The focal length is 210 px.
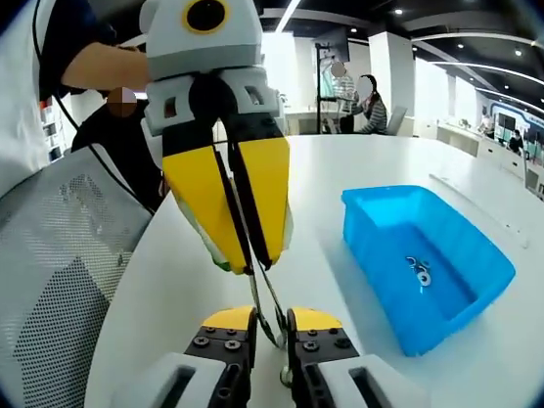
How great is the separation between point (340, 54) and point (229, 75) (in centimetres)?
192.0

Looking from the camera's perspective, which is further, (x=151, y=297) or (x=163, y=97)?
(x=151, y=297)

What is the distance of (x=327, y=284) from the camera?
6.53 inches

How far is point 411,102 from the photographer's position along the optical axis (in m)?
3.090

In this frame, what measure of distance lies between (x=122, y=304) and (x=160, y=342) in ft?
0.218

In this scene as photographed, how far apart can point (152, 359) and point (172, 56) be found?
8.30 inches

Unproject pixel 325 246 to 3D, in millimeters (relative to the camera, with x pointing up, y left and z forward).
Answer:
(-45, -57, 212)

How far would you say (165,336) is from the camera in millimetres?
123

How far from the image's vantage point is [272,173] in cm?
7.6

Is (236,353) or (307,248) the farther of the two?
(307,248)

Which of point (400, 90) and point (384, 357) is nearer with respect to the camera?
point (384, 357)

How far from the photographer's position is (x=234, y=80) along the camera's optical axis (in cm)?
11.1

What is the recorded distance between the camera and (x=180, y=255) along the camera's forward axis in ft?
0.691

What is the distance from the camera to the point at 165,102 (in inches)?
3.73

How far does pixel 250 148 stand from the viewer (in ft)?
0.264

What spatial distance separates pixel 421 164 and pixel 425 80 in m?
4.843

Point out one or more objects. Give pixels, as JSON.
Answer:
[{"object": "tweezers", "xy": [277, 302]}]

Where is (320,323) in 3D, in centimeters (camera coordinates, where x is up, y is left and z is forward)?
(-5.6, -2.3, 8.4)
